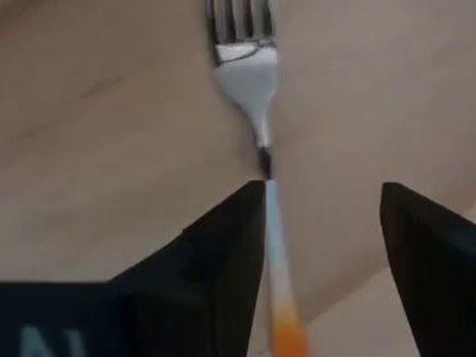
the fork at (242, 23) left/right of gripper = left
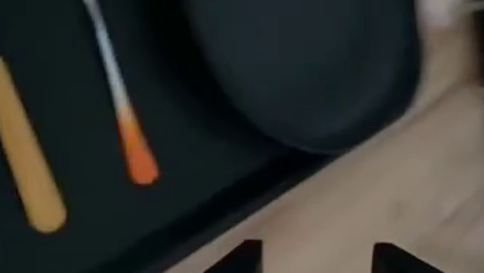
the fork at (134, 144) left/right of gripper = left
